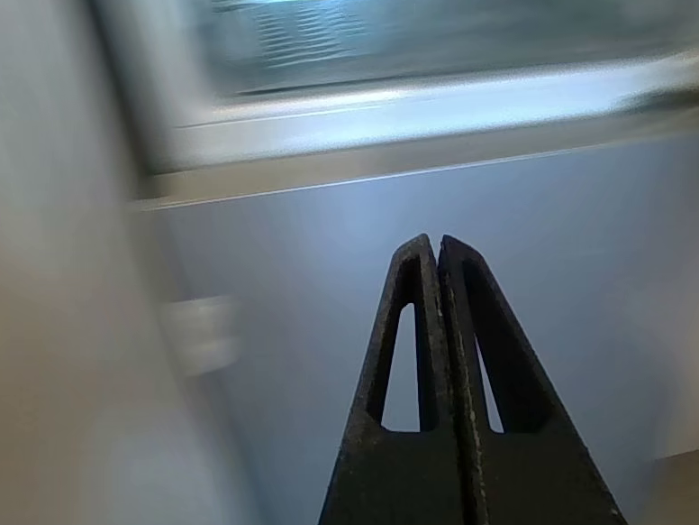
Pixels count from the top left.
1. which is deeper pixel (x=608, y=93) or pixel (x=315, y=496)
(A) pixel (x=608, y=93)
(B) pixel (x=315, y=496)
B
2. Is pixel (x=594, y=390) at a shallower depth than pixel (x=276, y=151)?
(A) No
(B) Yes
A
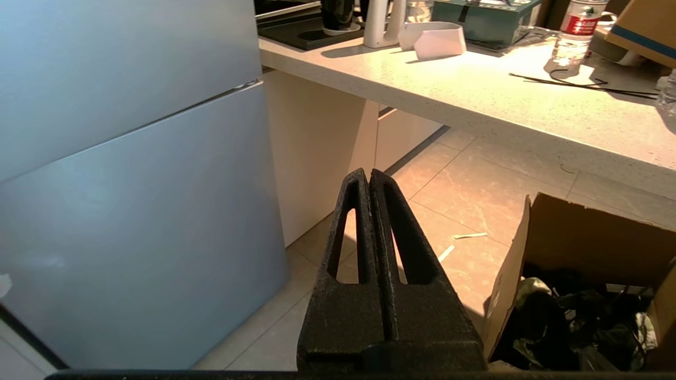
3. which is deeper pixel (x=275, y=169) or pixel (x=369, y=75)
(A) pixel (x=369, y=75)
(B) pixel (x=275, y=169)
B
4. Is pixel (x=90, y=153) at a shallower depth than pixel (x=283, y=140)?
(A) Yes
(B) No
A
